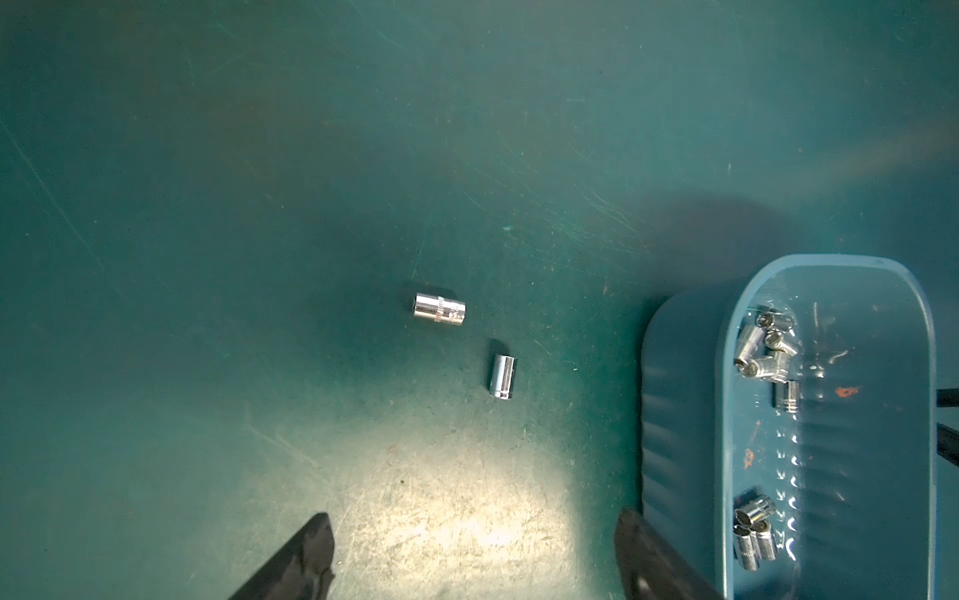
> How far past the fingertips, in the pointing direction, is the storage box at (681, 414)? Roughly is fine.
0.07 m.
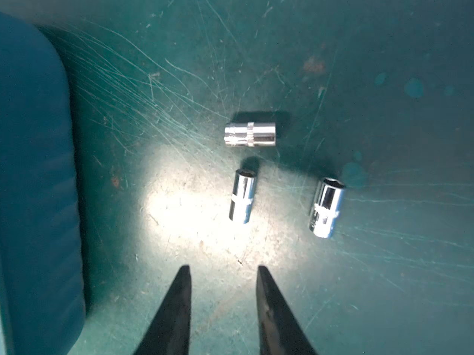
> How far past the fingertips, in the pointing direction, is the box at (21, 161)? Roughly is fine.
0.04 m.
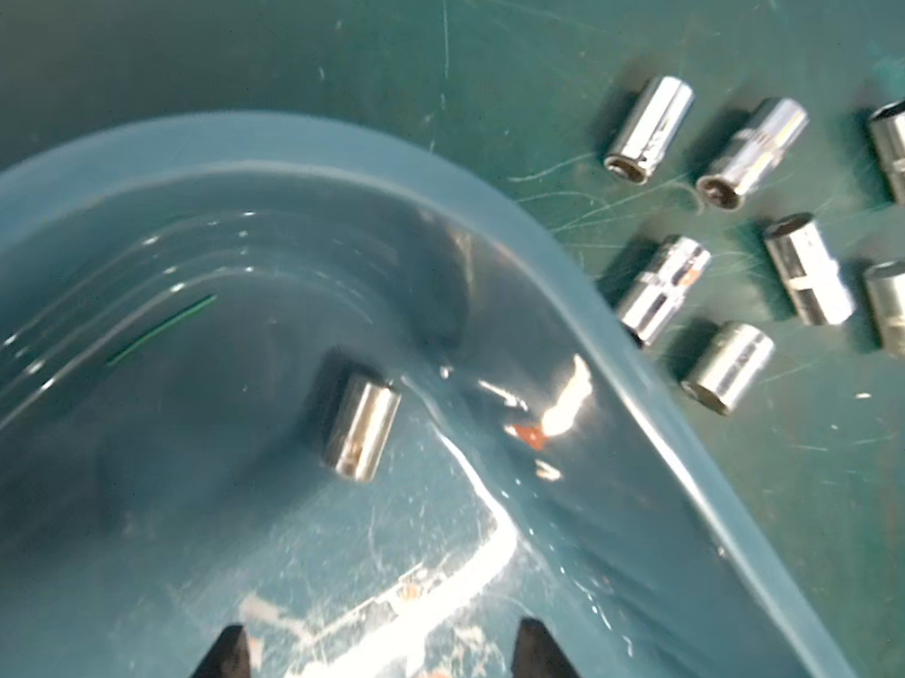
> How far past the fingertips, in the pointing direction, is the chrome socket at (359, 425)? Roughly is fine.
0.04 m.
